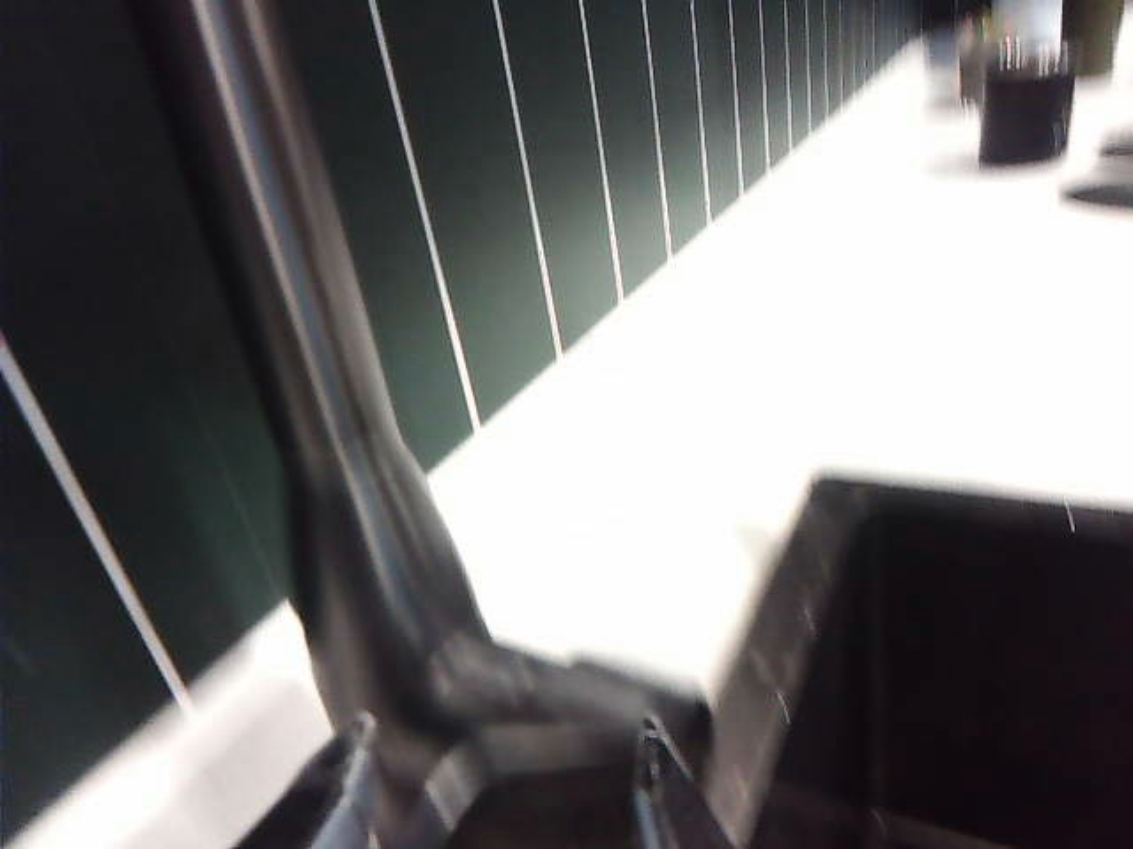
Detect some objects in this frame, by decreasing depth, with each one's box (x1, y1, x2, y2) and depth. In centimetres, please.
- black cup: [979, 39, 1075, 164], 73.8 cm
- black sink: [747, 481, 1133, 849], 37.8 cm

